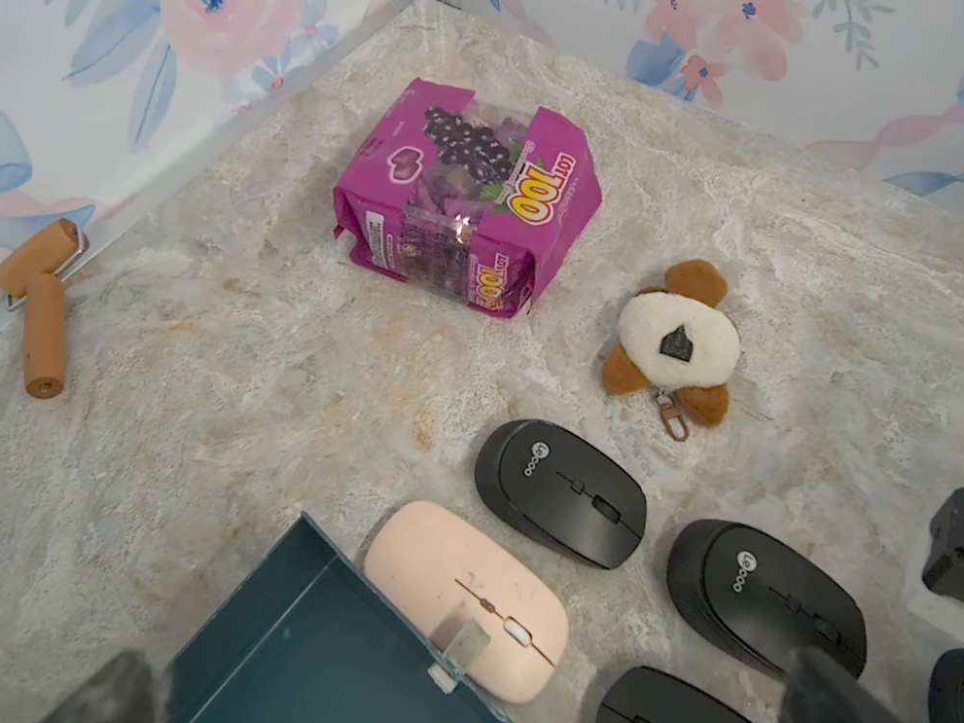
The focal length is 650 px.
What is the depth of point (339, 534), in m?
0.365
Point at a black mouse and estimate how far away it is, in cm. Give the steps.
Location: (755, 597)
Opposite edges: (736, 657), (800, 555)
Span in the image = sqrt((800 - 736)^2 + (657 - 555)^2) = 120 px
Actual span: about 5.8 cm
Depth = focal length * actual span / span in the image = 650 * 5.8 / 120 = 31.4 cm
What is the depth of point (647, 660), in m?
0.330
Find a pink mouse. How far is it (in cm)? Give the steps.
Location: (444, 573)
Opposite edges: (388, 521), (552, 671)
Span in the image = sqrt((552 - 388)^2 + (671 - 521)^2) = 222 px
Actual span: about 10.6 cm
Depth = focal length * actual span / span in the image = 650 * 10.6 / 222 = 31.0 cm
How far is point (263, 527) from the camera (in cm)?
36.8
